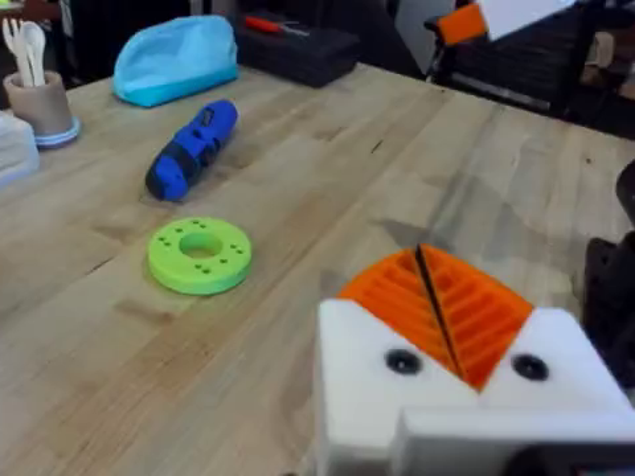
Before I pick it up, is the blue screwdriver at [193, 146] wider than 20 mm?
yes

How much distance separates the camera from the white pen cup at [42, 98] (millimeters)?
I'd estimate 525 mm.

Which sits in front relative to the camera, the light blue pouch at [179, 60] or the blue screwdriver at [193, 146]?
Going with the blue screwdriver.

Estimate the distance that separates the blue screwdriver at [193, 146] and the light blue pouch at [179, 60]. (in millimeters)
The distance is about 239 mm.

